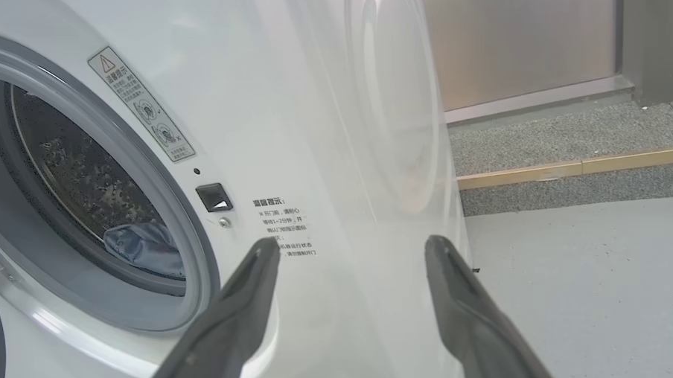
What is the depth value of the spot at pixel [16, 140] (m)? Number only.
0.442
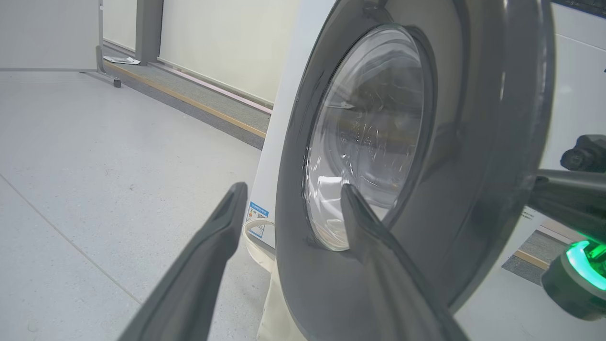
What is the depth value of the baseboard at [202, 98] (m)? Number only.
1.541
